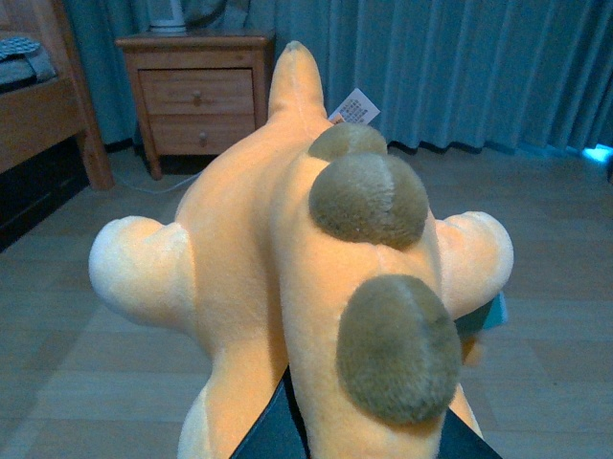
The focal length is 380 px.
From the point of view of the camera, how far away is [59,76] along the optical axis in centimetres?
115.8

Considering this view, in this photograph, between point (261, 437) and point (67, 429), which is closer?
point (261, 437)

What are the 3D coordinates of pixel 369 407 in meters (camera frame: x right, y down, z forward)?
(0.010, 0.026, 0.057)

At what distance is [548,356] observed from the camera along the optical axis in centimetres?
75.1

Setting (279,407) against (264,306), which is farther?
(264,306)

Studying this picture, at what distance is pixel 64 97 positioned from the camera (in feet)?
3.876

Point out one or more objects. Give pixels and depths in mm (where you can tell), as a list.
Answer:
- plush toy (288, 259): 72 mm
- white tag (354, 107)

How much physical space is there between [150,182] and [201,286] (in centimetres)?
141.1

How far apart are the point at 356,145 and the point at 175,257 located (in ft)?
0.280

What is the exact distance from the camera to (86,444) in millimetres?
609

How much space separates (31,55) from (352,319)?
1.384 meters

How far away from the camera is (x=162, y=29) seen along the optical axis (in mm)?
1317

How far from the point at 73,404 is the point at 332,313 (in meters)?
0.796

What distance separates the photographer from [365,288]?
6.3cm

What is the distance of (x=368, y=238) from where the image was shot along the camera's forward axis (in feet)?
0.219

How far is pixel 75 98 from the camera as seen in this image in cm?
121.8

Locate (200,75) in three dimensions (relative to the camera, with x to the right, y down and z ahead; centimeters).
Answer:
(-34.3, -51.7, 123.5)
